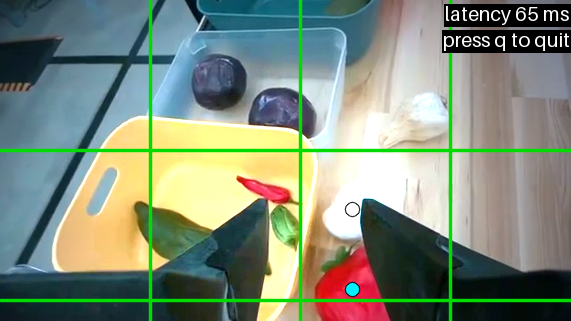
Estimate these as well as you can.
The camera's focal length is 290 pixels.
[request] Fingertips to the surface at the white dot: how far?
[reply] approx. 112 millimeters
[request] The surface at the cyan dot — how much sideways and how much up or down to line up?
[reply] 31 millimeters to the right, 84 millimeters down
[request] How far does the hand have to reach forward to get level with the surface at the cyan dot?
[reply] approx. 50 millimeters
